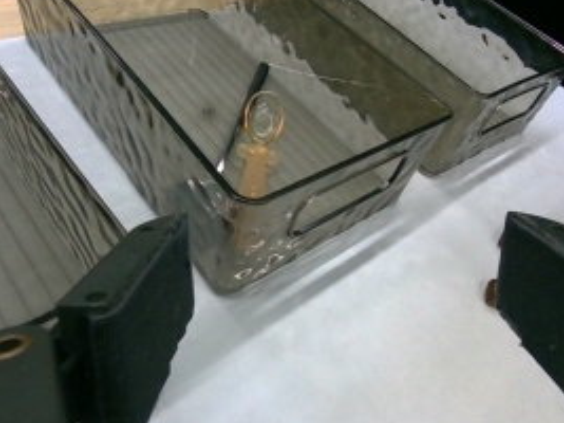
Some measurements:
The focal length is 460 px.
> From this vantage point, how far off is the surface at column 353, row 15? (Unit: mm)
I'd say 333 mm.
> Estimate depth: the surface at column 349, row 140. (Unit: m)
It's about 0.334 m away.
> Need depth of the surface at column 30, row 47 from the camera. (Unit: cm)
I'd say 33.3 cm.
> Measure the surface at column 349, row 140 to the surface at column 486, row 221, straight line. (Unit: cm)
I'd say 11.5 cm.
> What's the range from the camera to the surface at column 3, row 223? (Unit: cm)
Estimated at 23.8 cm.
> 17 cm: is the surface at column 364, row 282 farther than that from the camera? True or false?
True
